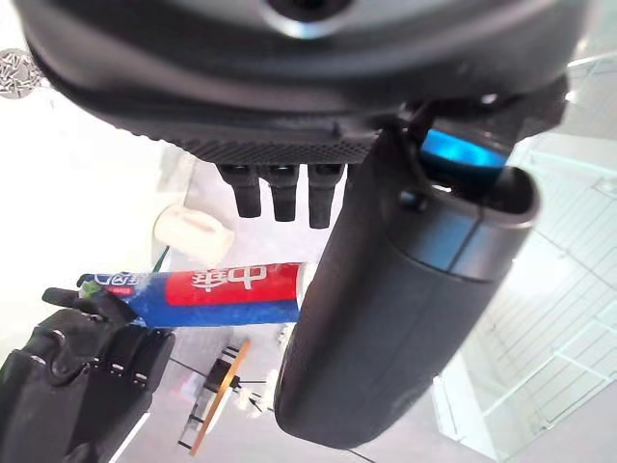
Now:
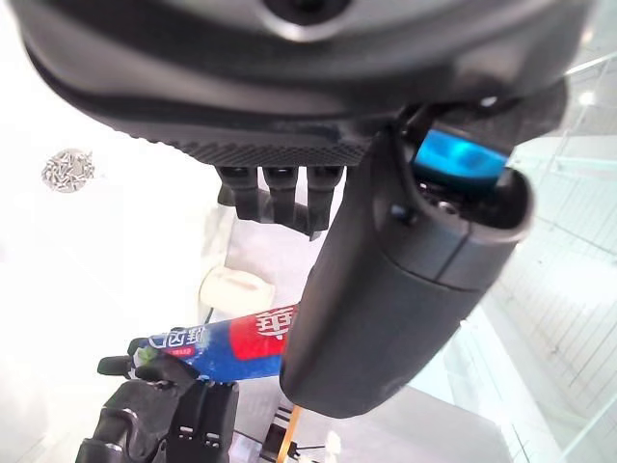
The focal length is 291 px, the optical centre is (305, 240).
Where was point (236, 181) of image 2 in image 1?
on the gripper
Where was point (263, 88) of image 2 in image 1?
on the gripper
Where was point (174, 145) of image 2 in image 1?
on the gripper
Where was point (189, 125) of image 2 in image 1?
on the gripper
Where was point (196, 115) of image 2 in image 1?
on the gripper
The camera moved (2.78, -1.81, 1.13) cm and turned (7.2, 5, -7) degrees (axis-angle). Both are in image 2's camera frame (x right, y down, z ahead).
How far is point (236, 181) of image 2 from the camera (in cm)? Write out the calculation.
Same point in image 1: it moves with the camera, so can't triangulate
Estimated depth ≈ 5.8 cm
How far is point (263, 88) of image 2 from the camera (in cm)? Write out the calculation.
Same point in image 1: it moves with the camera, so can't triangulate
Estimated depth ≈ 5.1 cm
